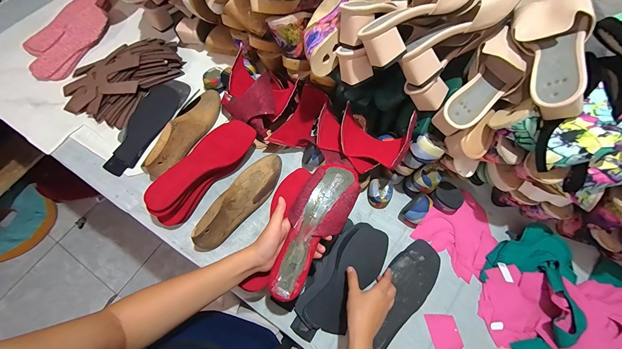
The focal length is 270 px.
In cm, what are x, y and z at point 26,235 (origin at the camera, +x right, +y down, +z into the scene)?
(-135.4, 29.2, 126.8)

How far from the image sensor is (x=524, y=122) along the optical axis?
402 mm

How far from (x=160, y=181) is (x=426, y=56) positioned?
1.719 ft

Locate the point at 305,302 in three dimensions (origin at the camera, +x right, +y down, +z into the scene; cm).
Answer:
(-1.0, 24.2, 50.2)

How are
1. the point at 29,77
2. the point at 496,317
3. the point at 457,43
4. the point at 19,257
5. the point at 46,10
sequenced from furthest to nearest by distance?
1. the point at 19,257
2. the point at 46,10
3. the point at 29,77
4. the point at 496,317
5. the point at 457,43

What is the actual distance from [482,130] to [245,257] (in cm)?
45.4

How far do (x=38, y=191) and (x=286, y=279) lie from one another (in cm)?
158.2

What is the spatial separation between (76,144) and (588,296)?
45.08 inches

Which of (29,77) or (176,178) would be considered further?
(29,77)

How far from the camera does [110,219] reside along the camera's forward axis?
1328mm

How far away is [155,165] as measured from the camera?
21.78 inches

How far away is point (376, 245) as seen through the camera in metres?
0.55

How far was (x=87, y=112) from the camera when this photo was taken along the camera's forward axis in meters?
0.64

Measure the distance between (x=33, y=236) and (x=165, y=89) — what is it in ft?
4.10

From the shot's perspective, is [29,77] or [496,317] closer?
[496,317]

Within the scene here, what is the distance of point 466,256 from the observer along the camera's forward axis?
54.9cm

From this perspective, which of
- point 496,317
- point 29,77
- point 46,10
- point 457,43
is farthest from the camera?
point 46,10

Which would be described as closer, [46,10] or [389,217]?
[389,217]

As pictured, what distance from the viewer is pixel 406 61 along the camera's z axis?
42.7 cm

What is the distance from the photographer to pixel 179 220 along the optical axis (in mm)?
544

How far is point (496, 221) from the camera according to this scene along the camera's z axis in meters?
0.58

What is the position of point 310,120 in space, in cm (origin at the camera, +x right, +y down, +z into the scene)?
(-0.2, -12.8, 62.7)

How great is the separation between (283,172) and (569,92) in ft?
1.61
